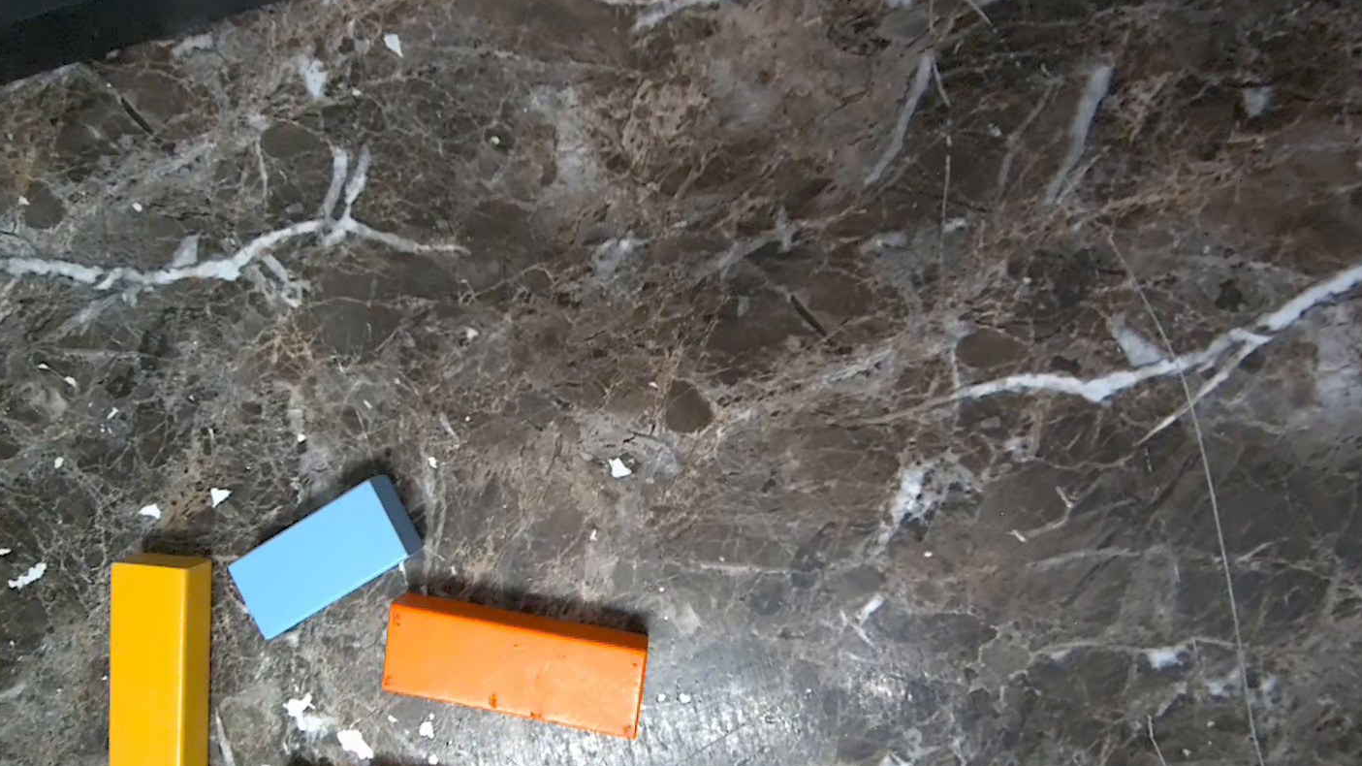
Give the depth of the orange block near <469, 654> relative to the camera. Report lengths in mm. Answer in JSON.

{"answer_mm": 219}

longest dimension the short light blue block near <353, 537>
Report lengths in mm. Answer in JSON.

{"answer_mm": 63}

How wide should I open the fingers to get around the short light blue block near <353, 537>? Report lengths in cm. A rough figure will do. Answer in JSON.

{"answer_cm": 3}

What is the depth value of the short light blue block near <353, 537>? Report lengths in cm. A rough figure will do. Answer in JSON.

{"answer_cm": 22}

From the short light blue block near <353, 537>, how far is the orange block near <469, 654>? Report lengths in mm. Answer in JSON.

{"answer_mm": 54}

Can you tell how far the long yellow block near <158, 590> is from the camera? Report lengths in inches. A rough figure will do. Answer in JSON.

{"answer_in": 9}

